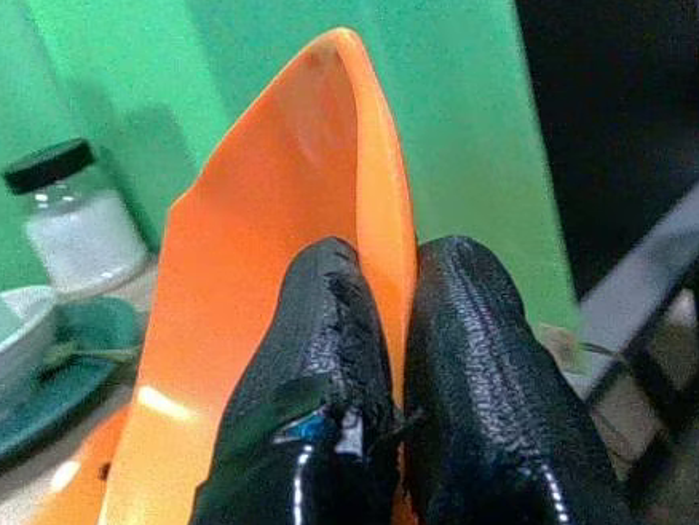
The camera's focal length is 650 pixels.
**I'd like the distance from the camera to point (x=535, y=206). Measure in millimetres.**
288 mm

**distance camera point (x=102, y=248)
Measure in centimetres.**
64.7 cm

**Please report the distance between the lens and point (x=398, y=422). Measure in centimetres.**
6.7 cm

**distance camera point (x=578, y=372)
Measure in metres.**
0.339 m

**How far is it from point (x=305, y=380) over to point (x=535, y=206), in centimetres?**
24.3 cm

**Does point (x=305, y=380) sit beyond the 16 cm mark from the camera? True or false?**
False

